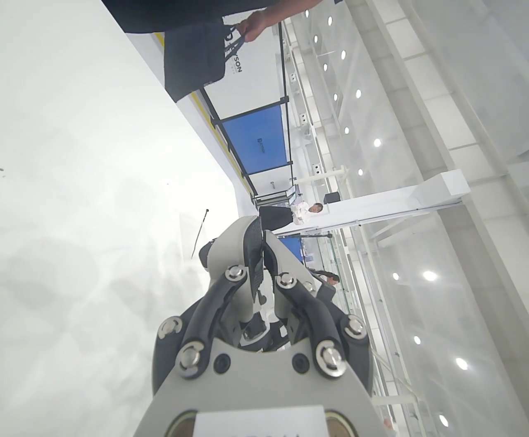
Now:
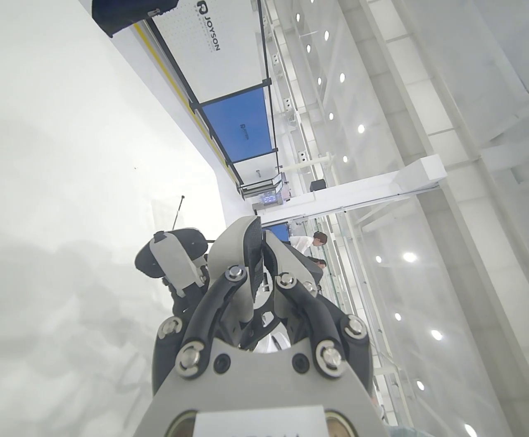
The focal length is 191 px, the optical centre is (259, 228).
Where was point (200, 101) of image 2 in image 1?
[220, 117]
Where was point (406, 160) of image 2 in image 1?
[425, 175]
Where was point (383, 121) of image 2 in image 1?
[401, 136]
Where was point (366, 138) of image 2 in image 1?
[382, 152]
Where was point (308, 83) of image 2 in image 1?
[324, 99]
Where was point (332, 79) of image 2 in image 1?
[349, 95]
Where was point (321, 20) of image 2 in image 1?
[338, 41]
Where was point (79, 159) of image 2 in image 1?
[121, 175]
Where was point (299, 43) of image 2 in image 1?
[316, 62]
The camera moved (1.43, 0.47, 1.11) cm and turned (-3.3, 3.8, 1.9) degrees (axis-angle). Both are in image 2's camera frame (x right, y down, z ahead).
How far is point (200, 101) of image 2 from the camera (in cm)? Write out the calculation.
Match in image 1: (220, 117)
Lens distortion: small
With the camera's turn undone = (220, 117) rotated by (3.3, -3.8, -1.9) degrees = (201, 101)
Disparity in x = 201 - 200 = 1 px, too small to triangulate
Estimated depth ≈ 210.3 cm
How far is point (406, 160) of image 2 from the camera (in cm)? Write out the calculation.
Match in image 1: (425, 175)
Lens distortion: small
With the camera's turn undone = (425, 175) rotated by (3.3, -3.8, -1.9) degrees = (405, 161)
Disparity in x = 405 - 406 = -1 px, too small to triangulate
Estimated depth ≈ 255.4 cm
